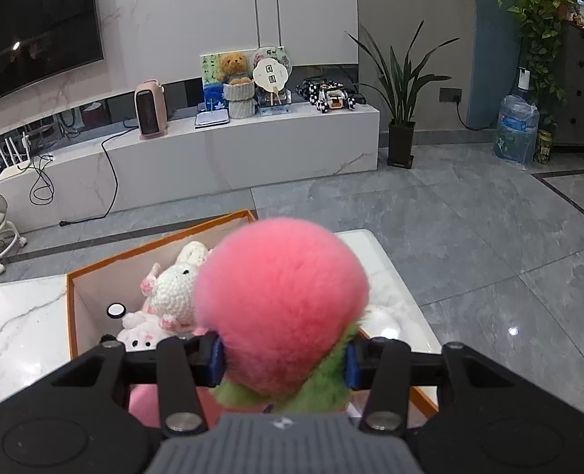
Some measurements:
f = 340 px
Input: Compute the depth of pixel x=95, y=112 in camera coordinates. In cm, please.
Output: It's roughly 142.1 centimeters from the lens.
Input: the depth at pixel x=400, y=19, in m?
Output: Roughly 1.446 meters from the viewpoint.
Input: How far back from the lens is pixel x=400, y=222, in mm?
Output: Pixel x=400, y=222 sits about 1271 millimeters away.
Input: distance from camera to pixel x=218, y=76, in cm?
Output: Maybe 139.6 centimeters.
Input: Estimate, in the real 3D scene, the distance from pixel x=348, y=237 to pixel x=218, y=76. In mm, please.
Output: It's about 1211 millimeters.
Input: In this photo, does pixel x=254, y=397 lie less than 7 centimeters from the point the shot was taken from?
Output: No
